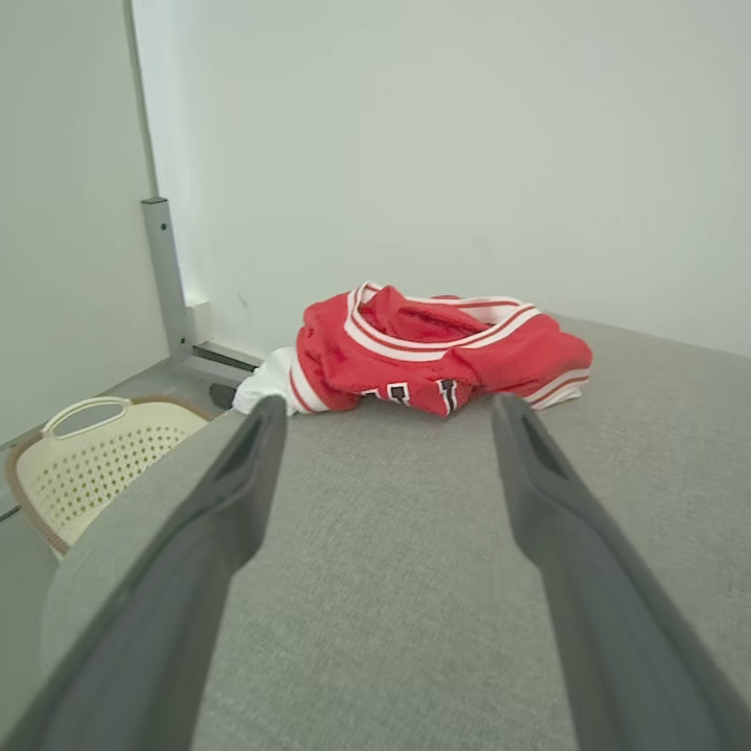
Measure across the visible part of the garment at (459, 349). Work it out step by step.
True span: about 20.7 cm
Edges: (294, 347), (589, 351)
Apparent span = sqrt((589 - 294)^2 + (351 - 347)^2) = 295 px
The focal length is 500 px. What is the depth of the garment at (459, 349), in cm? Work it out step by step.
Distance = focal length * true span / apparent span = 500 * 20.7 / 295 = 35.1 cm
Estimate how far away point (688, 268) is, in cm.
61.2
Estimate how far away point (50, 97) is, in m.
0.668
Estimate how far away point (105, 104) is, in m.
0.739
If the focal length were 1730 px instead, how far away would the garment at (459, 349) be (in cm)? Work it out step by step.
Distance = focal length * true span / apparent span = 1730 * 20.7 / 295 = 121.4 cm
